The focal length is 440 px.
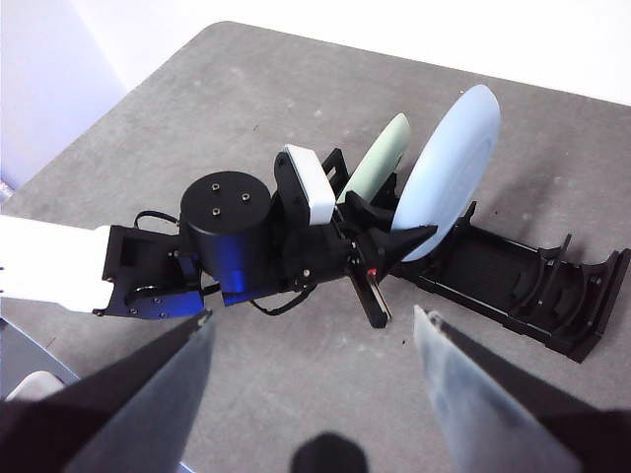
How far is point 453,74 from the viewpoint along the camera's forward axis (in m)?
0.82

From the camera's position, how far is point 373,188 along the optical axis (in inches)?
20.11

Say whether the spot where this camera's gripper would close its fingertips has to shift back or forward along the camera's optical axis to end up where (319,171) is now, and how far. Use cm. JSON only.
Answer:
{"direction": "forward", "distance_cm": 20.2}

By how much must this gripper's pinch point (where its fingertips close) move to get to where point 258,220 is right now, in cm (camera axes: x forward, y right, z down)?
(17.0, -4.4, -3.6)

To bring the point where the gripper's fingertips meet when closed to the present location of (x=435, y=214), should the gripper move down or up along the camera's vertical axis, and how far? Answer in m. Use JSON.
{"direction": "up", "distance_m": 0.044}

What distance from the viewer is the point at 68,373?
0.62 metres

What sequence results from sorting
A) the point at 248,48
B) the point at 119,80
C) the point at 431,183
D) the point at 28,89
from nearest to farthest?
the point at 431,183 → the point at 248,48 → the point at 28,89 → the point at 119,80

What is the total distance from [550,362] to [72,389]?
546 millimetres

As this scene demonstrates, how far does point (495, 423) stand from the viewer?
0.09m

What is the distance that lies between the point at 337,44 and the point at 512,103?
0.39 metres

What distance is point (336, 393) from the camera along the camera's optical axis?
1.763 feet

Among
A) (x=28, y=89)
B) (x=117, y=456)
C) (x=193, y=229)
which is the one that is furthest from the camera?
(x=28, y=89)

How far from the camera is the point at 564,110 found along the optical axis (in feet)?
2.38

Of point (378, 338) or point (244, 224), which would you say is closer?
point (244, 224)

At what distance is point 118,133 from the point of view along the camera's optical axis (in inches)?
34.87

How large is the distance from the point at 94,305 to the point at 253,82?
68.9 cm

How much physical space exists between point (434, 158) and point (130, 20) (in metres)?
1.24

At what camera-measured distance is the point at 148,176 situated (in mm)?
801

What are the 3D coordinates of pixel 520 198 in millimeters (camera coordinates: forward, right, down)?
(649, 286, -53)

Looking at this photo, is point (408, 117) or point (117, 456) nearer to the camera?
point (117, 456)

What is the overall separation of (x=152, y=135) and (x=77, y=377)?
0.47 metres

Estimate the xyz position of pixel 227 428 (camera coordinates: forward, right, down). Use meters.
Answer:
(0.536, -0.115, 0.232)

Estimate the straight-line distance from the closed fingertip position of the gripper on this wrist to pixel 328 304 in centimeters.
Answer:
47.7

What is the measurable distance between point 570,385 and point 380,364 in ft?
0.70

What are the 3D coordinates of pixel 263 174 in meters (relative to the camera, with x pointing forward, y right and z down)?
(0.761, -0.102, -0.103)

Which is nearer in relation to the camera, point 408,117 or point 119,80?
point 408,117

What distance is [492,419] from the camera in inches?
3.55
